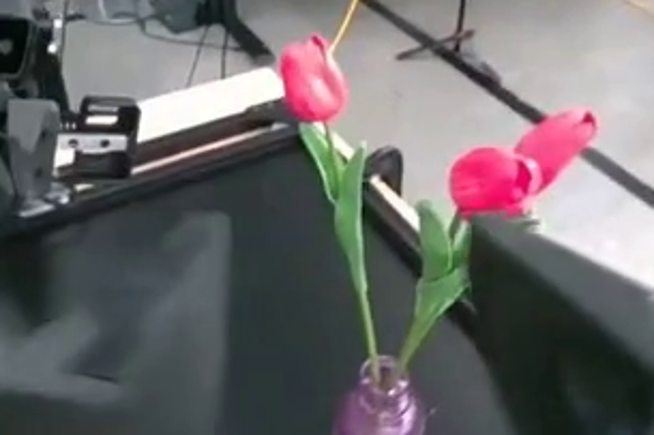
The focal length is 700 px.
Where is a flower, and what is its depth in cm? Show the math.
Pixel: (494, 176)
Edge pixels: (449, 182), (539, 182)
Size in pixels = 539 - 449 = 90 px
Real size: about 4.0 cm
Distance from the camera = focal length * real size / size in pixels = 700 * 4.0 / 90 = 31.1 cm
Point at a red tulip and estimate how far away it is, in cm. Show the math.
Pixel: (314, 80)
Edge pixels: (292, 45), (330, 119)
Size in pixels = sqrt((330 - 292)^2 + (119 - 45)^2) = 83 px
Real size: about 4.8 cm
Distance from the camera = focal length * real size / size in pixels = 700 * 4.8 / 83 = 40.5 cm
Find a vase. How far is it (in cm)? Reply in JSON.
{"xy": [380, 421], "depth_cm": 44.3}
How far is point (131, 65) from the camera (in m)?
2.70
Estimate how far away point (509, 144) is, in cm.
230.1
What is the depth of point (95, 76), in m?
2.62
